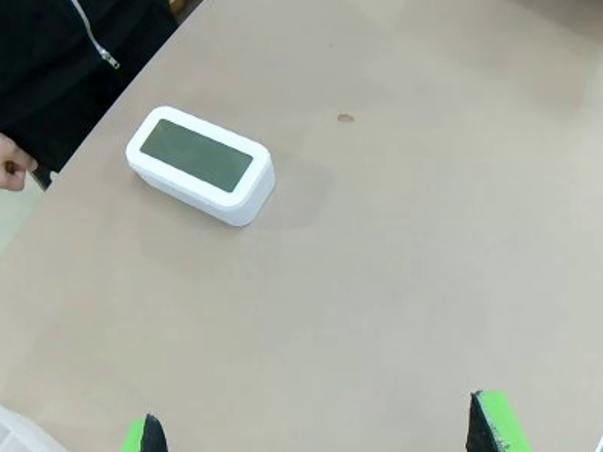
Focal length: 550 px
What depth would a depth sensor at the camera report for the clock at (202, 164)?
49.4 cm

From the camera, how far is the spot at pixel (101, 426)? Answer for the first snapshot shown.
45.8 cm

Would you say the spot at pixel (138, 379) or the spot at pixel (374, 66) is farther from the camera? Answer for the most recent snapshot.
The spot at pixel (374, 66)

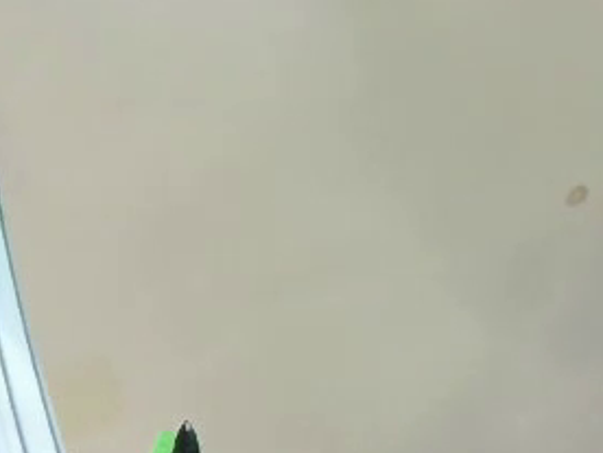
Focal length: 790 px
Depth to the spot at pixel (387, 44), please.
54.1 cm

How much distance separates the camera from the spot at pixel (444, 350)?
45.5 cm

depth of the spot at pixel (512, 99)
51.0 cm

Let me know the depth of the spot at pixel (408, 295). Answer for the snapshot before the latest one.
47.6 cm

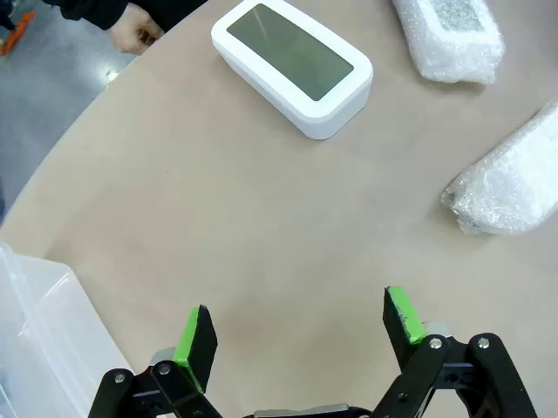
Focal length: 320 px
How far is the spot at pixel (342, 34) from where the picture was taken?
26.1 cm

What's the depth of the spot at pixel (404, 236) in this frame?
23.3 cm

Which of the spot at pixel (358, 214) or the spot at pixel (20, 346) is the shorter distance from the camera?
The spot at pixel (358, 214)

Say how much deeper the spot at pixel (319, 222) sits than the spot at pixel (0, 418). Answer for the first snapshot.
14.3 cm

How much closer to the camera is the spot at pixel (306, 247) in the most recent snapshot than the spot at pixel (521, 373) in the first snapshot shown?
19.3 cm

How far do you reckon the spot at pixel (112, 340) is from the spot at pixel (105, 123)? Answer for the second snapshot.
15.8 cm

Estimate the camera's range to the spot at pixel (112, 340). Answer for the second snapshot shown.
49.2 cm

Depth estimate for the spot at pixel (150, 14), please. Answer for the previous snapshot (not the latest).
58.6 cm

